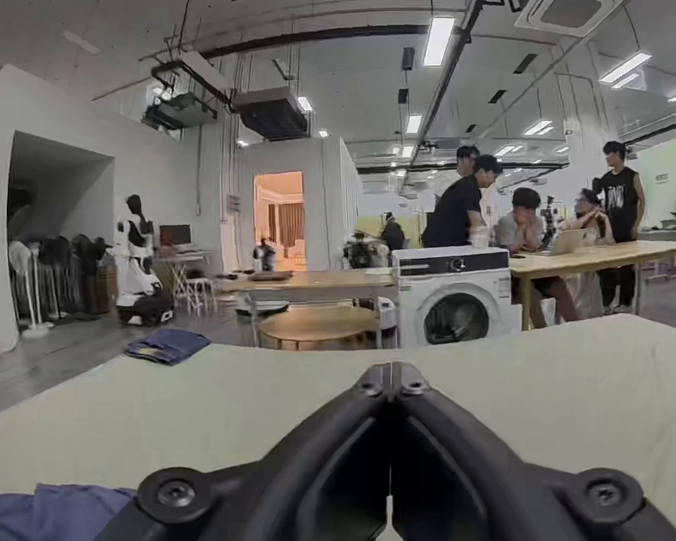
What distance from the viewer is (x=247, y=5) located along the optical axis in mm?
4242

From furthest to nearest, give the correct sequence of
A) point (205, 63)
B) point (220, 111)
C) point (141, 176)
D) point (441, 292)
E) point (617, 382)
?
point (220, 111) > point (141, 176) > point (205, 63) > point (441, 292) > point (617, 382)

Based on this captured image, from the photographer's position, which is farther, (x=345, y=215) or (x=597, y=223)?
(x=345, y=215)

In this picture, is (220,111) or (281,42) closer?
(281,42)

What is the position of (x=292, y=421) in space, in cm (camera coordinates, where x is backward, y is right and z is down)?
(-65.2, -10.9, 33.9)

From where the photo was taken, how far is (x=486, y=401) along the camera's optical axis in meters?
0.636

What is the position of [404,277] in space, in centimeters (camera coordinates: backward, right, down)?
(-150.5, 32.2, 3.5)

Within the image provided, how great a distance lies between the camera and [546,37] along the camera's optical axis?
4553 millimetres

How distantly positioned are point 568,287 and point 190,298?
4647mm

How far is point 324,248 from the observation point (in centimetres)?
659.1

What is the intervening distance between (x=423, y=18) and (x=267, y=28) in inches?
125.71

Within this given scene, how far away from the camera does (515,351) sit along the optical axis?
880mm

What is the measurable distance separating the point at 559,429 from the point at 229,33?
7389 millimetres

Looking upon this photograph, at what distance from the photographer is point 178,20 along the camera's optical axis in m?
4.309

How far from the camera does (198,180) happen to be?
6.002 meters

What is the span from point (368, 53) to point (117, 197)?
6250mm

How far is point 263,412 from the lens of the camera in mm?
695

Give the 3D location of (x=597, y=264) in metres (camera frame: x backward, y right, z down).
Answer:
(-1.325, 1.433, 0.015)

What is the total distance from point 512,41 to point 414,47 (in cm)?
239.0

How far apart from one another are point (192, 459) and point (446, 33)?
437.0 centimetres

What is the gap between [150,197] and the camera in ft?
16.127

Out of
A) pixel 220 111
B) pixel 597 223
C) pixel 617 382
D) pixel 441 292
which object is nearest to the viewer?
pixel 617 382

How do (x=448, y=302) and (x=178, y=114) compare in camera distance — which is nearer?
(x=448, y=302)
